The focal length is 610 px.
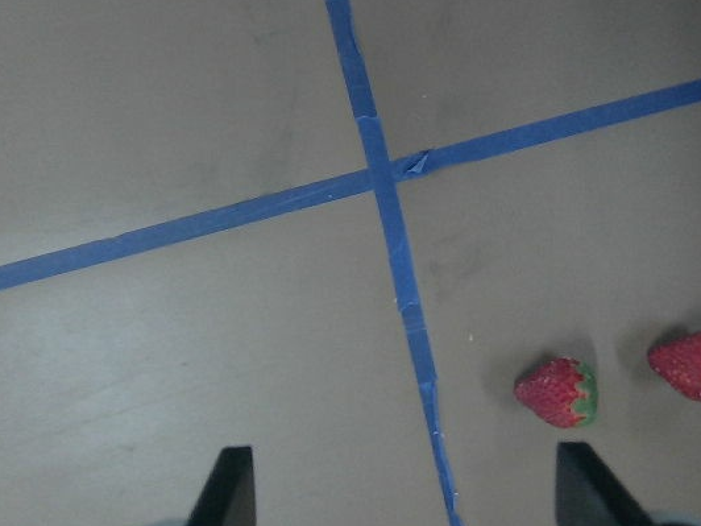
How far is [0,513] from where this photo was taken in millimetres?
284

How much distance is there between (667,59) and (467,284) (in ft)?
0.437

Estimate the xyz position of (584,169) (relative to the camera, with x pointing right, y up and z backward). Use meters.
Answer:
(0.106, 0.042, -0.275)

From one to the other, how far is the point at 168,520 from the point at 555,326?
20.6 cm

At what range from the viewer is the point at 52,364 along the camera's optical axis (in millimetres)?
271

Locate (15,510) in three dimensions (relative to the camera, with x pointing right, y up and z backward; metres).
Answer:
(-0.154, -0.114, -0.285)

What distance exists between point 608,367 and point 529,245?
76 mm

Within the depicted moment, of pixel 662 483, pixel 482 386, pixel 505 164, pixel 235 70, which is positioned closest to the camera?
pixel 235 70

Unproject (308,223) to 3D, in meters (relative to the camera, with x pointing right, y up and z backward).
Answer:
(-0.018, 0.017, -0.268)

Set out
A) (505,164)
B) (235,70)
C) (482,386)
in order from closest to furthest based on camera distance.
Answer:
1. (235,70)
2. (505,164)
3. (482,386)

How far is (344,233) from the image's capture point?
0.888ft

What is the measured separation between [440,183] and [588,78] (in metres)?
0.079

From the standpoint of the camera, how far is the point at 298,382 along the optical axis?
0.933 feet

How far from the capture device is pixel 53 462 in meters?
0.281

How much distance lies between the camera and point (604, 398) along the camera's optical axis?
0.996 ft

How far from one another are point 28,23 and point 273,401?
188mm

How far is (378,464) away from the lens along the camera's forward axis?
29.8 cm

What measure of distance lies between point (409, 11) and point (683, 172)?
14.7 cm

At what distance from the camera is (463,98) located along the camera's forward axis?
262 millimetres

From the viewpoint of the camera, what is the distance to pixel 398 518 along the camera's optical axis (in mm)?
307

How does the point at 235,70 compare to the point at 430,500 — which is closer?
the point at 235,70

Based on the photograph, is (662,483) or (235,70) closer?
(235,70)

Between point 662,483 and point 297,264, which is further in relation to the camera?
point 662,483
